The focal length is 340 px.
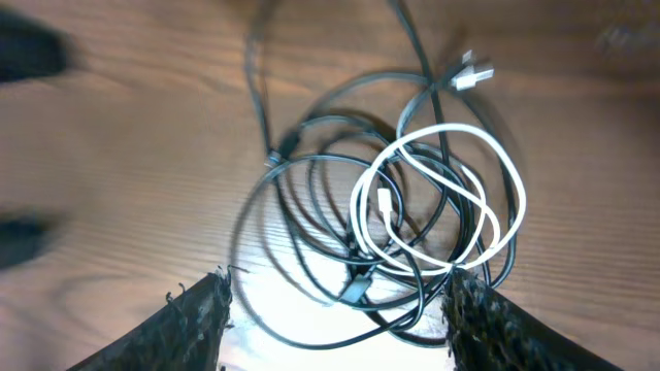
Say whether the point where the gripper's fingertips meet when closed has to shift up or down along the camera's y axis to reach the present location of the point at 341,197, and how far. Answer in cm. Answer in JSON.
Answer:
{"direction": "up", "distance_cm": 2.4}

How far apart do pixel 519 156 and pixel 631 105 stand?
8.2 cm

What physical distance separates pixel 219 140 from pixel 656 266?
35.7 centimetres

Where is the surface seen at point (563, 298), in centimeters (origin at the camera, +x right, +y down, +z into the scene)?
(18.2, 8.8, 25.5)

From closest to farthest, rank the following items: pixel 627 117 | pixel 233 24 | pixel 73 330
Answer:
pixel 627 117 < pixel 233 24 < pixel 73 330

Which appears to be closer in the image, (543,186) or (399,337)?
(543,186)

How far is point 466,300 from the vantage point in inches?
3.22

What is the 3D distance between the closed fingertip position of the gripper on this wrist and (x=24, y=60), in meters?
0.134

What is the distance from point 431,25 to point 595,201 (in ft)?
0.597

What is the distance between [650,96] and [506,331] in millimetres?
273

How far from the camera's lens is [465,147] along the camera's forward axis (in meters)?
0.262

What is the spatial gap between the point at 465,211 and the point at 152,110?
293mm

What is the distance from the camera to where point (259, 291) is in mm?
305

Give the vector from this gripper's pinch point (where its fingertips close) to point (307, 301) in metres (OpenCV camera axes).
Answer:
(-0.017, 0.069, 0.202)

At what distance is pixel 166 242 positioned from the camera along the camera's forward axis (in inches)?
12.62

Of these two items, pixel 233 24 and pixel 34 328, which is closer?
pixel 233 24

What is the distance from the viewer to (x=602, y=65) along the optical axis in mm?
240

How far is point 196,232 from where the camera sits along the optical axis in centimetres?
31.3

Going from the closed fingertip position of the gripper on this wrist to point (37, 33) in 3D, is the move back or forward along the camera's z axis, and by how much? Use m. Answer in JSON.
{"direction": "forward", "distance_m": 0.020}

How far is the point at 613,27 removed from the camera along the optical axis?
0.780 ft

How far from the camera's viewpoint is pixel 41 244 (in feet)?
0.291

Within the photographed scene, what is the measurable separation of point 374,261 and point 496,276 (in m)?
0.096

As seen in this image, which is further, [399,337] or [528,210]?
[399,337]

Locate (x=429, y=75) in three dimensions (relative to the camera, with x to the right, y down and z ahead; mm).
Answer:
(81, -85, 263)

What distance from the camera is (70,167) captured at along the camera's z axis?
337 mm

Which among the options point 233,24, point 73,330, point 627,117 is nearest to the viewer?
point 627,117

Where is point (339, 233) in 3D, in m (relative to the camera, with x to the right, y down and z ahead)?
(0.011, 0.042, 0.287)
